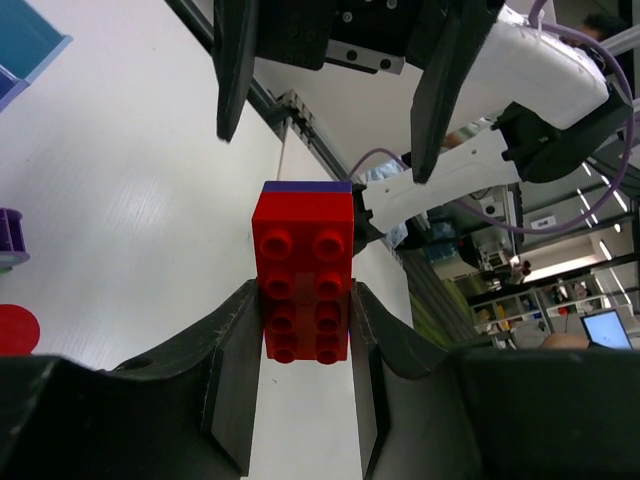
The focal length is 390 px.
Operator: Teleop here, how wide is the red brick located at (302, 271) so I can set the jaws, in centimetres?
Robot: approx. 3.1 cm
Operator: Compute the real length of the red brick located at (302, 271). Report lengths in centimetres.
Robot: approx. 6.8 cm
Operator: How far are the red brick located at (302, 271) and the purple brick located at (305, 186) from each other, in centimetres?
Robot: approx. 3.1 cm
